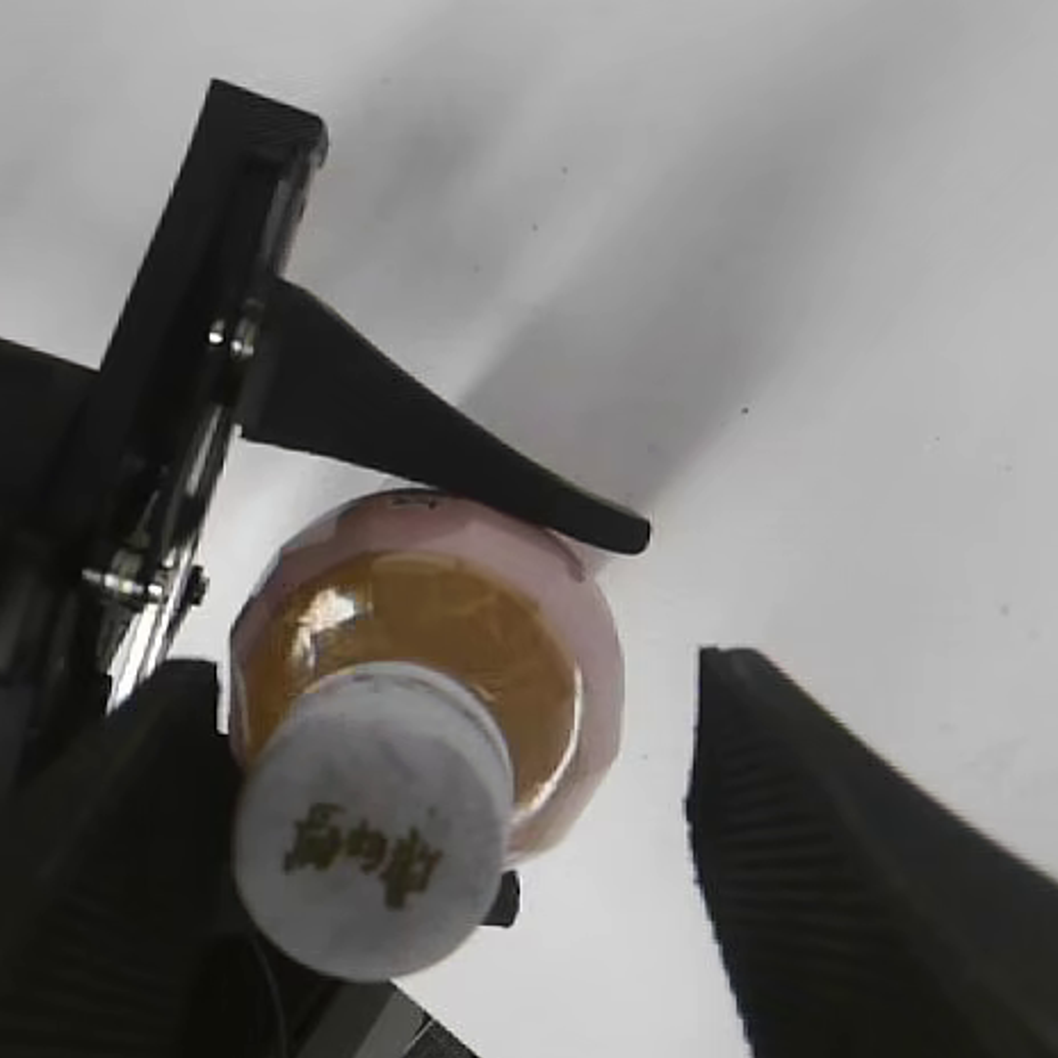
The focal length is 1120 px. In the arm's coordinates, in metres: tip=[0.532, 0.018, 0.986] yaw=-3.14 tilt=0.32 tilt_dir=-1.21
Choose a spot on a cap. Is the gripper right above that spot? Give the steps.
Cap: pixel (375, 822)
Where the gripper would land: (464, 725)
Offset right in the image: about -0.009 m
Offset up in the image: about -0.009 m
Image right, in the arm's axes = (cos(yaw), sin(yaw)) = (cos(-3.14), sin(-3.14)) = (-1.000, -0.002)
Image up, in the arm's axes = (-sin(yaw), cos(yaw)) = (0.002, -1.000)
Move = offset right * image right + offset up * image up = -0.009 * (-1.000, -0.002) + (-0.009) * (0.002, -1.000) = (0.009, 0.009) m
Goal = tip + move = (0.532, 0.018) + (0.009, 0.009) = (0.541, 0.027) m
Distance to move = sqrt(0.009^2 + 0.009^2) = 0.013 m
Lined up (within 0.02 m)? 0.013 < 0.02, so yes
